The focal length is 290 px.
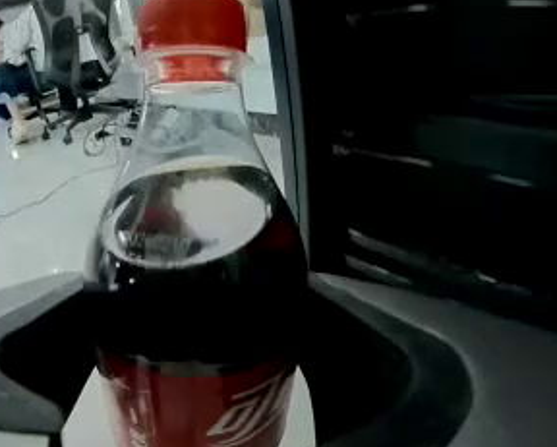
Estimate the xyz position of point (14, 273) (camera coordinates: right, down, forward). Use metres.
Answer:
(-0.577, 0.162, 0.517)

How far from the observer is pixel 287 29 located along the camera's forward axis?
23.3cm

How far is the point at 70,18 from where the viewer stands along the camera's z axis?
999mm

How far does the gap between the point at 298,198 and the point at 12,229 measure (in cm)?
85.4

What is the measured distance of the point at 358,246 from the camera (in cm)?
38.2

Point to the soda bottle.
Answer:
[196,275]

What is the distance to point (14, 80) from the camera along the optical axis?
4.204 feet

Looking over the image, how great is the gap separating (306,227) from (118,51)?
5.396 feet

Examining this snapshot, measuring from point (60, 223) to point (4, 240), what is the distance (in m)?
0.175

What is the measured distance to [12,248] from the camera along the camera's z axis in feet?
1.923

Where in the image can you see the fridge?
(499,22)

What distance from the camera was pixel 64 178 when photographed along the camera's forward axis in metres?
0.936

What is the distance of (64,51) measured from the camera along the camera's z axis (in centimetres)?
109.1

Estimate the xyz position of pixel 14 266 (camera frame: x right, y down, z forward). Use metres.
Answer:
(-0.605, 0.150, 0.539)

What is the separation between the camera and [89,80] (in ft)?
4.192
